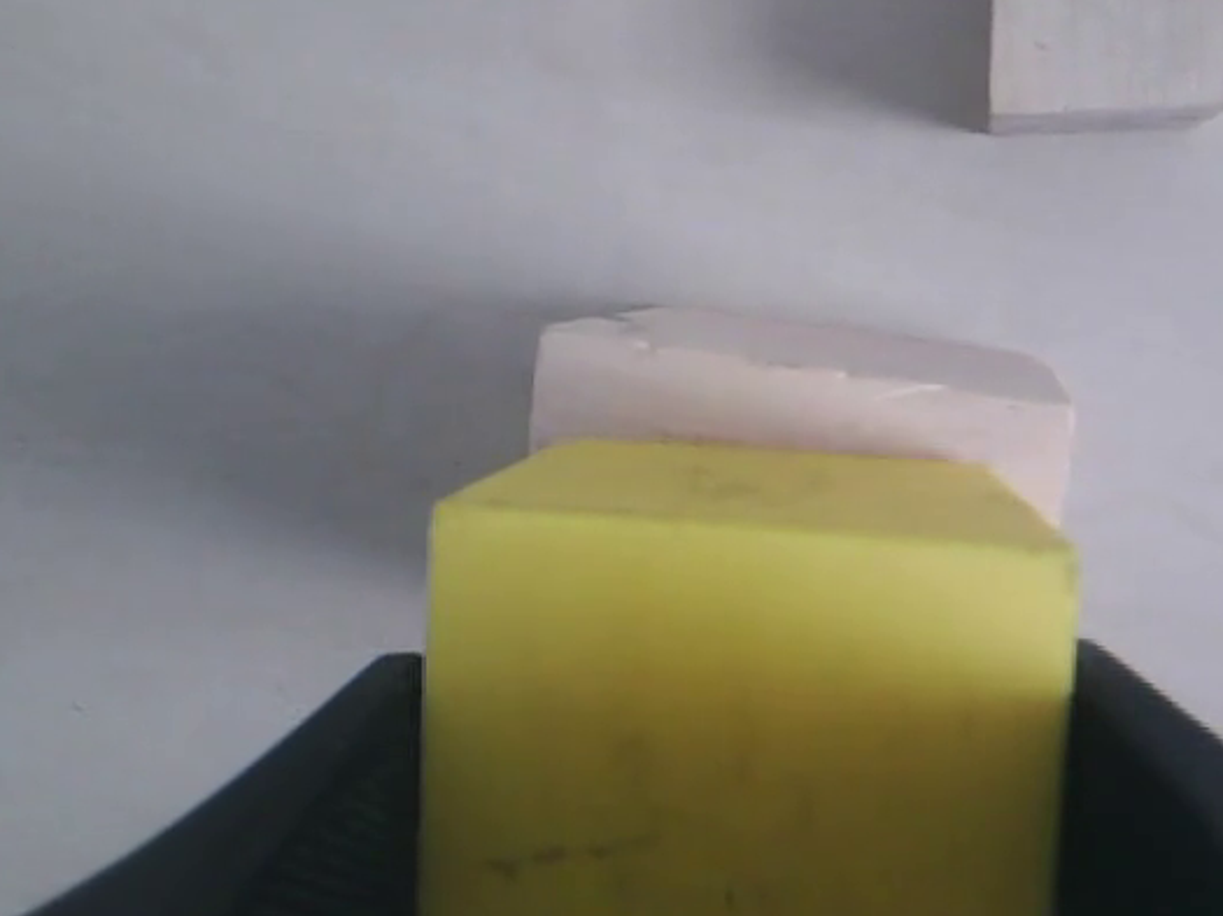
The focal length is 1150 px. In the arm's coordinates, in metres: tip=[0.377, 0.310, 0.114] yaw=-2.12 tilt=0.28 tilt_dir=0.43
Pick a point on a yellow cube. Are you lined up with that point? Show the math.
Yellow cube: at (748, 716)
Where the gripper would land: (736, 737)
Offset right in the picture ≈ 0.005 m
Offset up in the picture ≈ 0.010 m
Picture right, in the arm's axes = (cos(yaw), sin(yaw)) = (cos(-2.12), sin(-2.12)) = (-0.522, -0.853)
Picture up, in the arm's axes = (-sin(yaw), cos(yaw)) = (0.853, -0.522)
Move = offset right × picture right + offset up × picture up = 0.005 × (-0.522, -0.853) + 0.010 × (0.853, -0.522) = (0.006, -0.009) m
New position = tip + move = (0.377, 0.310) + (0.006, -0.009) = (0.383, 0.301) m
Distance to move = √(0.006² + (-0.009)²) = 0.011 m
Lined up (within 0.02 m)? 0.011 < 0.02, so yes
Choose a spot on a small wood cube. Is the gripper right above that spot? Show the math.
Small wood cube: at (1119, 3)
Where the gripper would land: (736, 737)
Offset right in the picture ≈ 0.041 m
Offset up in the picture ≈ 0.086 m
Picture right, in the arm's axes = (cos(yaw), sin(yaw)) = (cos(-2.12), sin(-2.12)) = (-0.522, -0.853)
Picture up, in the arm's axes = (-sin(yaw), cos(yaw)) = (0.853, -0.522)
Move = offset right × picture right + offset up × picture up = 0.041 × (-0.522, -0.853) + 0.086 × (0.853, -0.522) = (0.052, -0.080) m
New position = tip + move = (0.377, 0.310) + (0.052, -0.080) = (0.429, 0.230) m
Distance to move = √(0.052² + (-0.080)²) = 0.095 m
Lined up (within 0.02 m)? 0.095 ≥ 0.02, so no
